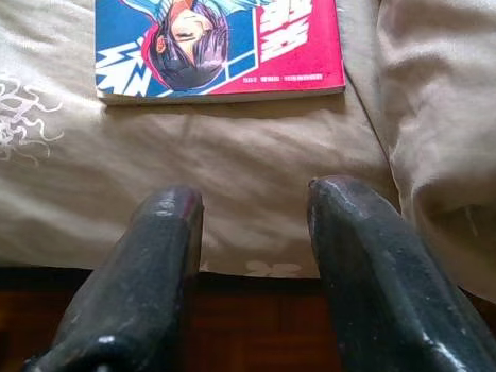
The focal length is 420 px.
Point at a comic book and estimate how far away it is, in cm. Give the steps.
Pixel: (215, 11)
Opposite edges: (96, 13), (335, 10)
Size in the image = √((335 - 96)² + (13 - 10)²) = 239 px
Actual size ≈ 14.8 cm
Distance from the camera = focal length × actual size / size in the image = 420 × 14.8 / 239 = 26.0 cm
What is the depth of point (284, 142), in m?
0.264
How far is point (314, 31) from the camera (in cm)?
26.3
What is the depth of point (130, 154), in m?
0.264
